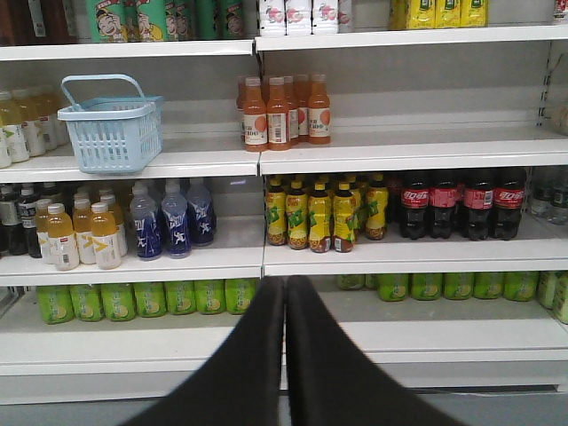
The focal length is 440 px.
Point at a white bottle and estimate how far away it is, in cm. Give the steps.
Pixel: (298, 19)
Endpoints: (286, 17), (310, 17)
Apparent size = 310 - 286 = 24 px
True size ~ 5.9 cm
Depth = focal length * true size / apparent size = 440 * 5.9 / 24 = 108.2 cm
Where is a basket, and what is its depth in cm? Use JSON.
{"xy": [115, 132], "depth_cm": 101.7}
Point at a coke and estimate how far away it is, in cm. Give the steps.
Pixel: (508, 197)
Endpoints: (494, 201), (522, 204)
Apparent size = sqrt((522 - 494)**2 + (204 - 201)**2) = 28 px
True size ~ 7.8 cm
Depth = focal length * true size / apparent size = 440 * 7.8 / 28 = 122.6 cm
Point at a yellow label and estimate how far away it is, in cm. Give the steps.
Pixel: (442, 22)
Endpoints: (436, 14), (460, 14)
Apparent size = 460 - 436 = 24 px
True size ~ 5.8 cm
Depth = focal length * true size / apparent size = 440 * 5.8 / 24 = 106.3 cm
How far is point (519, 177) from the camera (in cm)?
125.3
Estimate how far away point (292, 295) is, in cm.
10.3
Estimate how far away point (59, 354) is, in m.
1.286
